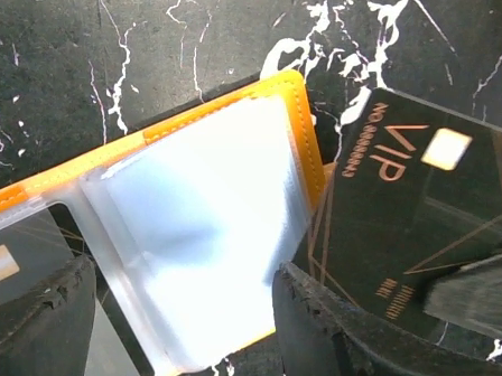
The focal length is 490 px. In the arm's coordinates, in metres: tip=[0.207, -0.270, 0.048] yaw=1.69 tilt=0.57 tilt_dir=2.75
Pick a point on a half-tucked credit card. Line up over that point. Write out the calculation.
Half-tucked credit card: at (430, 194)
Spot straight below the gripper: (162, 236)
Offset right in the image ≈ 0.072 m
Offset up in the image ≈ 0.023 m
Image right, in the arm's axes = (cos(yaw), sin(yaw)) = (cos(1.69), sin(1.69)) = (-0.119, 0.993)
Image up, in the arm's axes = (-sin(yaw), cos(yaw)) = (-0.993, -0.119)
Move = offset right × image right + offset up × image up = 0.072 × (-0.119, 0.993) + 0.023 × (-0.993, -0.119) = (-0.031, 0.069) m
New position = tip + move = (0.207, -0.270) + (-0.031, 0.069) = (0.176, -0.201) m
Distance to move = √((-0.031)² + 0.069²) = 0.076 m
Lined up before the move (within 0.02 m)? 0.076 ≥ 0.02, so no
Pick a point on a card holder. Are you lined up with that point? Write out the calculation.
Card holder: at (183, 203)
Spot straight below the gripper: (162, 236)
Offset right in the image ≈ 0.007 m
Offset up in the image ≈ 0.011 m
Image right, in the arm's axes = (cos(yaw), sin(yaw)) = (cos(1.69), sin(1.69)) = (-0.119, 0.993)
Image up, in the arm's axes = (-sin(yaw), cos(yaw)) = (-0.993, -0.119)
Move = offset right × image right + offset up × image up = 0.007 × (-0.119, 0.993) + 0.011 × (-0.993, -0.119) = (-0.012, 0.006) m
New position = tip + move = (0.207, -0.270) + (-0.012, 0.006) = (0.195, -0.264) m
Distance to move = √((-0.012)² + 0.006²) = 0.013 m
Lined up (within 0.02 m)? 0.013 < 0.02, so yes
